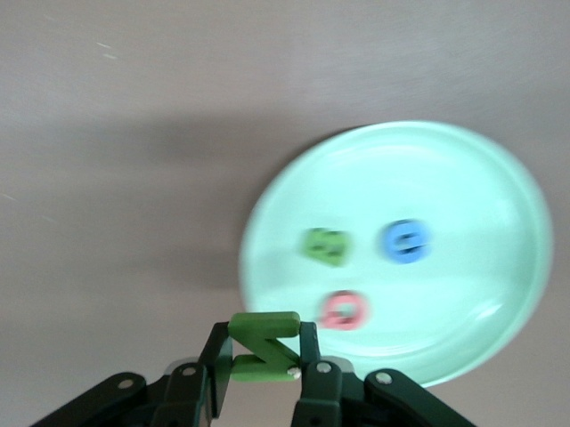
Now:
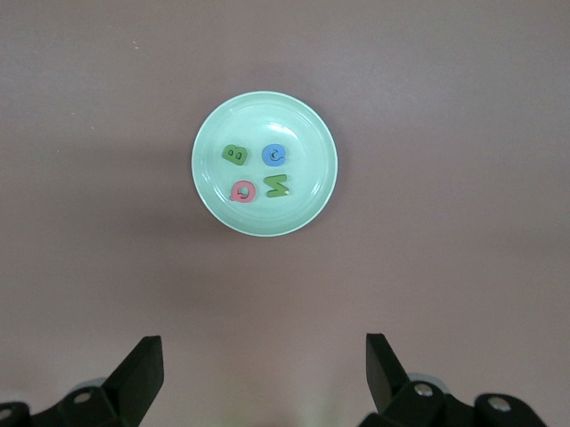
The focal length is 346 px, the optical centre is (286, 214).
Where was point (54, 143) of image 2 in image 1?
out of view
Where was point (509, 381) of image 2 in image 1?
out of view
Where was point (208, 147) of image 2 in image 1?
[271, 238]
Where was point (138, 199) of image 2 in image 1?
[144, 330]
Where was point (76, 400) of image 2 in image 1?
on the gripper
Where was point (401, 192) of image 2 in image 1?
out of view
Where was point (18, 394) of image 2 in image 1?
out of view
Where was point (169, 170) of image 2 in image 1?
[197, 278]
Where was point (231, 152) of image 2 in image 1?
[315, 244]
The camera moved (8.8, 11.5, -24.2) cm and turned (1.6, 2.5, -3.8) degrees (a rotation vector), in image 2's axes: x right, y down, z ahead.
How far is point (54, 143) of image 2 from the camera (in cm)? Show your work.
In image 1: out of view, so can't triangulate
Depth by eye: about 48.9 cm
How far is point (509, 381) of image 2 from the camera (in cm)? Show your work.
In image 1: out of view, so can't triangulate
Depth by eye: about 58.4 cm
